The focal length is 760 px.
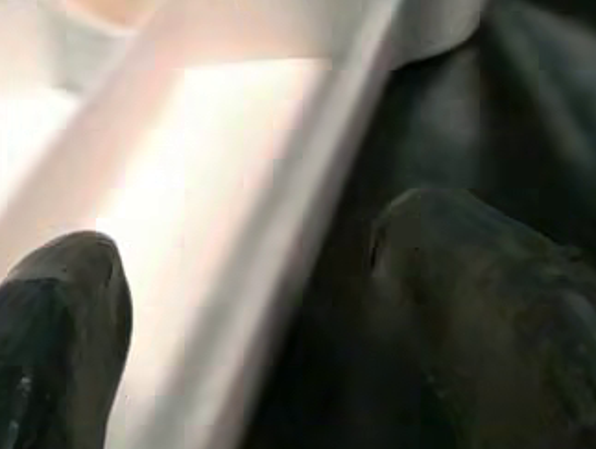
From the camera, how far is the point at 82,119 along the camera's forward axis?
0.16m

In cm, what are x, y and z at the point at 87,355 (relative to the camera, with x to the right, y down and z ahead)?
(-2.1, 1.3, 7.4)

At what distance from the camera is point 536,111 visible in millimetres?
180

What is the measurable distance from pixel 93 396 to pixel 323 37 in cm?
13.1

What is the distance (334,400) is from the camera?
12.4cm

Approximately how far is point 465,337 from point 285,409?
0.156 ft

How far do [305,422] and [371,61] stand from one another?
0.276 feet

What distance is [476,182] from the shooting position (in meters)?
0.17

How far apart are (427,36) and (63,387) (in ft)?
0.47

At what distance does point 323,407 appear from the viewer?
0.406ft

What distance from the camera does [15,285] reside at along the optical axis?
76mm

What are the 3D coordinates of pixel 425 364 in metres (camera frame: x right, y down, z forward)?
(0.015, 0.017, 0.094)

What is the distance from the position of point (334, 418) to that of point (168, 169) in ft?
0.22

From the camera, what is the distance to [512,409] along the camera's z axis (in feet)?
0.25

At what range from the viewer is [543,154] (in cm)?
17.2

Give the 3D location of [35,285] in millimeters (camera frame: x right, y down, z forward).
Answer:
(-27, 6, 75)

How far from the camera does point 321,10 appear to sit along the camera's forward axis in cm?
18.1

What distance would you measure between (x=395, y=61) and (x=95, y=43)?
7.4 centimetres
